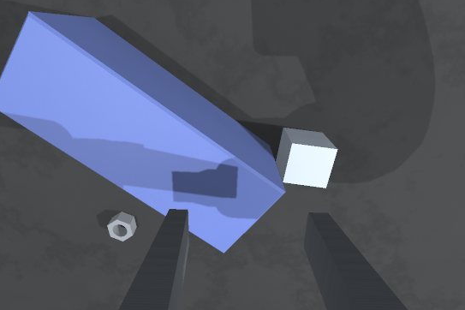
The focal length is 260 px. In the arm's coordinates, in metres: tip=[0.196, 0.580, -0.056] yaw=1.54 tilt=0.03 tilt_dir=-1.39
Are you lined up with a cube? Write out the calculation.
Cube: at (305, 157)
Where the gripper would land: (243, 190)
Gap right in the picture ≈ 0.033 m
Gap up in the picture ≈ 0.003 m
Picture right, in the arm's axes = (cos(yaw), sin(yaw)) = (cos(1.54), sin(1.54)) = (0.031, 1.000)
Picture up, in the arm's axes = (-sin(yaw), cos(yaw)) = (-1.000, 0.031)
Move = gap right · picture right + gap up · picture up = 0.033 · (0.031, 1.000) + 0.003 · (-1.000, 0.031) = (-0.002, 0.033) m
New position = tip + move = (0.196, 0.580) + (-0.002, 0.033) = (0.194, 0.613) m
Distance to move = √((-0.002)² + 0.033²) = 0.033 m
Lined up (within 0.02 m)? 0.033 ≥ 0.02, so no
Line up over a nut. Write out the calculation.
Nut: at (120, 229)
Where the gripper would land: (243, 190)
Gap right in the picture ≈ -0.081 m
Gap up in the picture ≈ -0.069 m
Picture right, in the arm's axes = (cos(yaw), sin(yaw)) = (cos(1.54), sin(1.54)) = (0.031, 1.000)
Picture up, in the arm's axes = (-sin(yaw), cos(yaw)) = (-1.000, 0.031)
Move = gap right · picture right + gap up · picture up = -0.081 · (0.031, 1.000) + (-0.069) · (-1.000, 0.031) = (0.066, -0.083) m
New position = tip + move = (0.196, 0.580) + (0.066, -0.083) = (0.262, 0.497) m
Distance to move = √(0.066² + (-0.083)²) = 0.106 m
Lined up before moving (within 0.02 m)? 0.106 ≥ 0.02, so no
